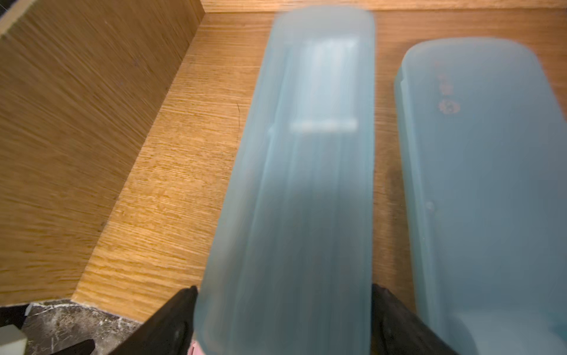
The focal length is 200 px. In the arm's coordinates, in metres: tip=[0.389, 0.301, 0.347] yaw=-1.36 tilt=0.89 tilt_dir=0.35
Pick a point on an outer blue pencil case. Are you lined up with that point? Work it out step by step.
Outer blue pencil case: pixel (483, 124)
Where the gripper would land if it went straight down: (281, 294)
Error right in the picture ≈ 0.113 m
Error up in the picture ≈ 0.079 m
Picture right, in the arm's axes = (cos(yaw), sin(yaw)) = (cos(-1.36), sin(-1.36)) = (0.209, -0.978)
Picture up, in the arm's axes = (-sin(yaw), cos(yaw)) = (0.978, 0.209)
Move = error right × picture right + error up × picture up = 0.113 × (0.209, -0.978) + 0.079 × (0.978, 0.209) = (0.101, -0.094) m
New position = tip + move = (0.389, 0.301) + (0.101, -0.094) = (0.490, 0.207) m
Length of the move = √(0.101² + (-0.094)²) = 0.138 m
Lined up (within 0.02 m)? 0.138 ≥ 0.02, so no
